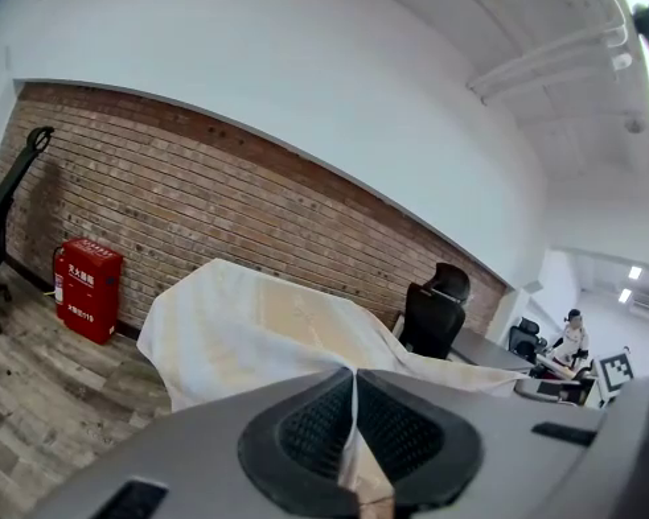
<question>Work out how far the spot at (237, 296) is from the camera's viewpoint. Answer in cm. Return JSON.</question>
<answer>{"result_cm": 65.8}</answer>
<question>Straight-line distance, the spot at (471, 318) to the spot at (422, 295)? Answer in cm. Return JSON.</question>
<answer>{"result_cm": 129.1}</answer>
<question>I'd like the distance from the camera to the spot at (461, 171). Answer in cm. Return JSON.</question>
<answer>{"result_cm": 127.8}</answer>
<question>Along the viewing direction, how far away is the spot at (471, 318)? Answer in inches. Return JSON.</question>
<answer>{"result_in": 70.9}</answer>
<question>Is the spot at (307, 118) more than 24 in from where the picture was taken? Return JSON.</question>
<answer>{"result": true}</answer>
